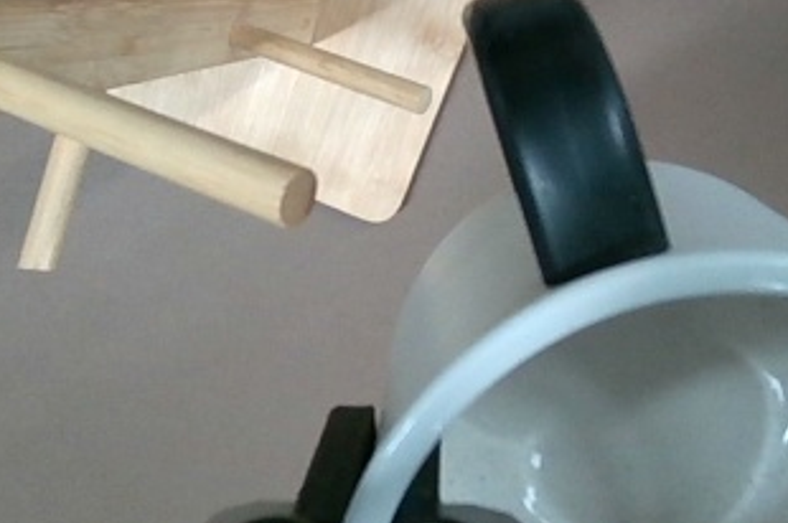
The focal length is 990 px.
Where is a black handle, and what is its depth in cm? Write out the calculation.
Pixel: (565, 128)
Edge pixels: (502, 146), (628, 106)
Size in pixels = sqrt((628 - 502)^2 + (146 - 106)^2) = 132 px
Real size ≈ 1.6 cm
Depth = focal length * real size / size in pixels = 990 * 1.6 / 132 = 12.0 cm
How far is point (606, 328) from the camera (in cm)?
18.9
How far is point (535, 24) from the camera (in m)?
0.125
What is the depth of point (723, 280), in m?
0.114
